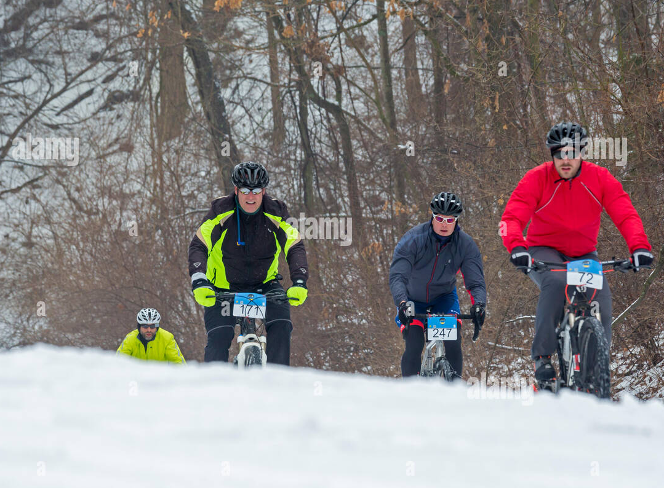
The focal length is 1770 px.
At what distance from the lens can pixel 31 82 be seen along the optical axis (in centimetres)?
5294

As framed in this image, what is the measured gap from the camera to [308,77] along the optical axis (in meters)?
36.7

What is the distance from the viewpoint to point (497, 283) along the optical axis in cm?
2355

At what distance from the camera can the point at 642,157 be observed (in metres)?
19.6

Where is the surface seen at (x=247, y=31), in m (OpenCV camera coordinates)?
(-1.79, -4.49, 37.21)

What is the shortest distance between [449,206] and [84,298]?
25309 mm

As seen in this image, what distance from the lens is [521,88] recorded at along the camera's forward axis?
82.0ft

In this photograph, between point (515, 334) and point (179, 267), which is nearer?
point (515, 334)

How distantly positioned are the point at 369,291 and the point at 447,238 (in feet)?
58.3

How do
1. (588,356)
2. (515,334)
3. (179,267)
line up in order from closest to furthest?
(588,356) → (515,334) → (179,267)

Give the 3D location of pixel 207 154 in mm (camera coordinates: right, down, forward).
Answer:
(-2733, -1959, 38623)

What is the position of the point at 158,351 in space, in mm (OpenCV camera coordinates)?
(-1482, 917, 15061)

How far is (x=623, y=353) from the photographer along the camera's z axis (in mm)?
21486

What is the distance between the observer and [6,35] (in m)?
53.8

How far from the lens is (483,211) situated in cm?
2522

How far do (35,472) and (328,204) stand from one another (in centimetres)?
3187

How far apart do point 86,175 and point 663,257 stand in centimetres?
2526

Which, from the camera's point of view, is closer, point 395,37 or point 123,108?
point 395,37

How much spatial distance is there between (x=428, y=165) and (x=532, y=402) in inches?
994

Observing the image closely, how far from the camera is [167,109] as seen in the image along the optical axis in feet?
129

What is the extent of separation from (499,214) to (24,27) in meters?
33.0

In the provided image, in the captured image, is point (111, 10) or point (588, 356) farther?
point (111, 10)

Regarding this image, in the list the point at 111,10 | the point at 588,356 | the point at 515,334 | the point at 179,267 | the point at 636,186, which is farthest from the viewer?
the point at 111,10
